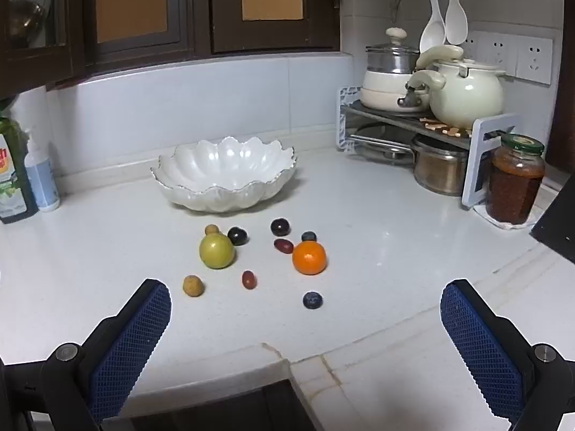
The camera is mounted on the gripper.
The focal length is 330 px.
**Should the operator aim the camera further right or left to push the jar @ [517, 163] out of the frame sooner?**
Left.

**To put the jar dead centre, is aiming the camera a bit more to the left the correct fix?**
No.

